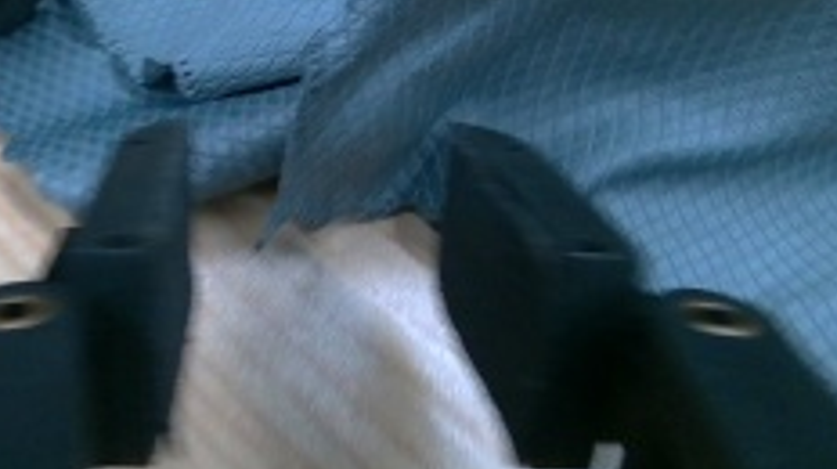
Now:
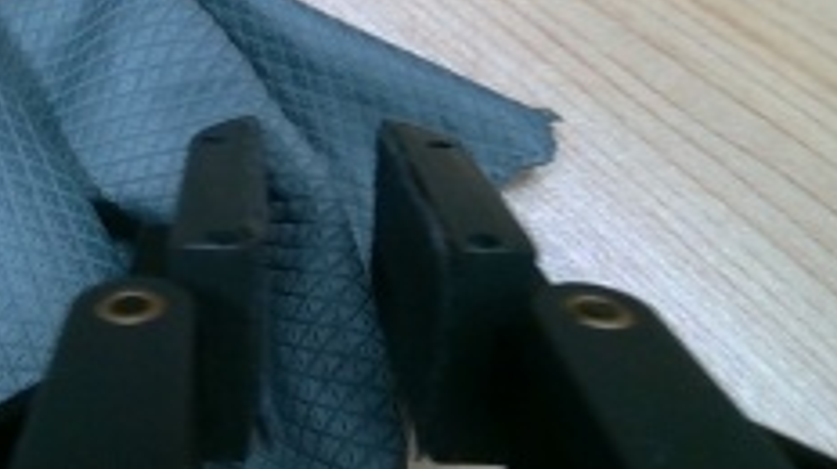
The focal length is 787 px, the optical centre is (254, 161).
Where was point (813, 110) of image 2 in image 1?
out of view
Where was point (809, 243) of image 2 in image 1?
out of view
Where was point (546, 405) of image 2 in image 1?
on the gripper
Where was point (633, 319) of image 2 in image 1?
on the gripper
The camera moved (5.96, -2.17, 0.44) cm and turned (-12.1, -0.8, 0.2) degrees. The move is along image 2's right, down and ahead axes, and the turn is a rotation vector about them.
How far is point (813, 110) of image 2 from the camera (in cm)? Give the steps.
Same point in image 1: out of view, so can't triangulate
Depth by eye ≈ 12.9 cm
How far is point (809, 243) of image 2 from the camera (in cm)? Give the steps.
Same point in image 1: out of view, so can't triangulate
Depth by eye ≈ 12.2 cm
